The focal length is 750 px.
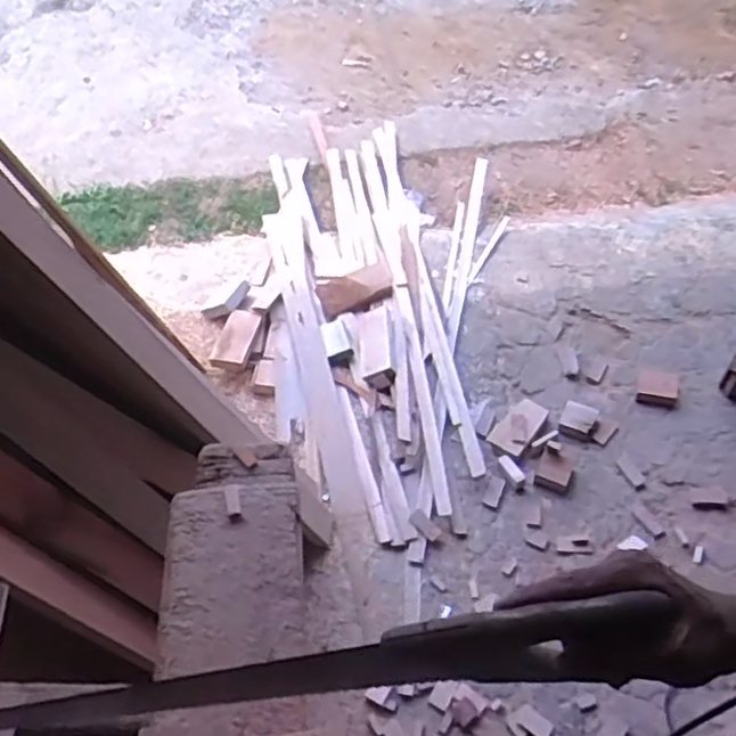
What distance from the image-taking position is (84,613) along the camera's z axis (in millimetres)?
1138

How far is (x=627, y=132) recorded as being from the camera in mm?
2536

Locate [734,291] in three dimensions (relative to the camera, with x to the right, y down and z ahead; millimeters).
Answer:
(926, -194, 1903)

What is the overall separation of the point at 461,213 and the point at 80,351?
1.401 m

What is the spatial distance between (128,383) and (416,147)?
5.132ft

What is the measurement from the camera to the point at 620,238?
203.7 centimetres

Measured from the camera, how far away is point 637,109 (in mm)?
2644

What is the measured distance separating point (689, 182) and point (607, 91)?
54.5 cm

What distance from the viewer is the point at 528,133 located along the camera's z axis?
249.6cm

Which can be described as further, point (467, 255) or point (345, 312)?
point (467, 255)

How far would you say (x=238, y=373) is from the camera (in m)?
1.740

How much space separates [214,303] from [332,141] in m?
0.842

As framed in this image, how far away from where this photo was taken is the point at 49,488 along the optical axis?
1.075m

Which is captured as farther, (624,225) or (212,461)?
(624,225)

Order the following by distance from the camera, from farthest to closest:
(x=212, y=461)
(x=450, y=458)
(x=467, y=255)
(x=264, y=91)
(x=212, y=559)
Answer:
(x=264, y=91)
(x=467, y=255)
(x=450, y=458)
(x=212, y=461)
(x=212, y=559)

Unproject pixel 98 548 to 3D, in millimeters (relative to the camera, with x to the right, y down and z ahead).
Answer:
(-412, 276, 1150)

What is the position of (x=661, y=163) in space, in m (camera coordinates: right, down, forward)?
(0.942, -0.656, 2.416)

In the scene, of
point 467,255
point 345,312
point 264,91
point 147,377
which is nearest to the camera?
point 147,377

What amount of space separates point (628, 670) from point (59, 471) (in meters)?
0.882

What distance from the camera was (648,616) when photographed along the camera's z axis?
43.2 centimetres

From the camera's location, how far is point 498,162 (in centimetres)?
240.5

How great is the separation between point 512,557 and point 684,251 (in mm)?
1019

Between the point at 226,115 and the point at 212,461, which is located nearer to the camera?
the point at 212,461
